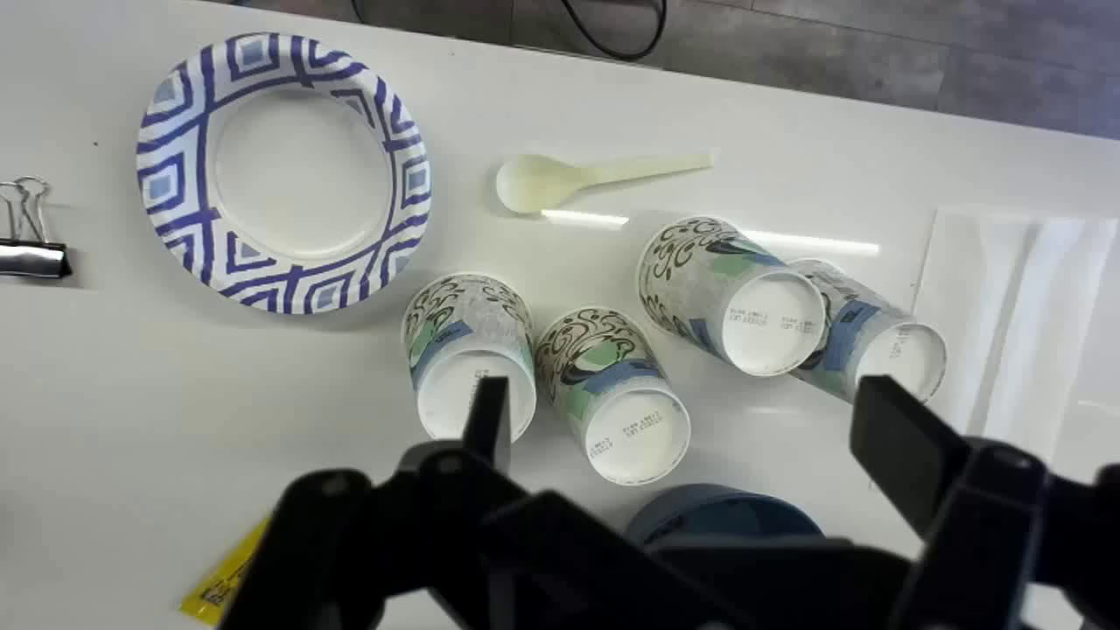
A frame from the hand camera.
Input: Do you know how wide the cup seen at x=600, y=377 is in cm?
Output: 6 cm
Input: Distance of the binder clip seen at x=32, y=259 relative to the patterned plate seen at x=262, y=64 in cm?
Output: 17 cm
